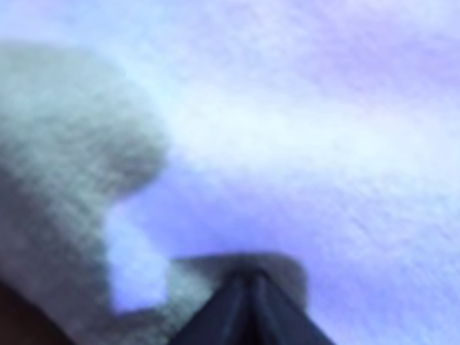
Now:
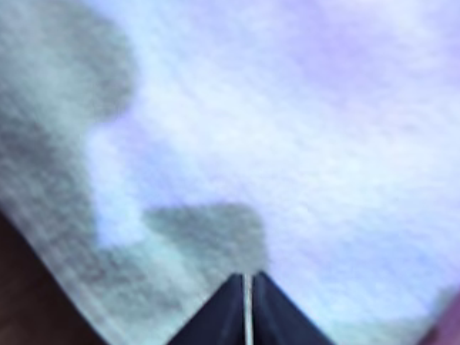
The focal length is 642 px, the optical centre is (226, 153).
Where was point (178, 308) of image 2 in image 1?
out of view
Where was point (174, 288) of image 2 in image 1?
out of view
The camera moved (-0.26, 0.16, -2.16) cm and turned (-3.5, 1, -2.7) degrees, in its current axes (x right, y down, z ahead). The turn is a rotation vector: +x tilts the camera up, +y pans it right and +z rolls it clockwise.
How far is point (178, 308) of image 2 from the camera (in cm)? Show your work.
Match in image 1: out of view, so can't triangulate
Depth by eye ≈ 14.6 cm
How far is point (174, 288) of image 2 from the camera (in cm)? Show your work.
Match in image 1: out of view, so can't triangulate
Depth by eye ≈ 14.7 cm
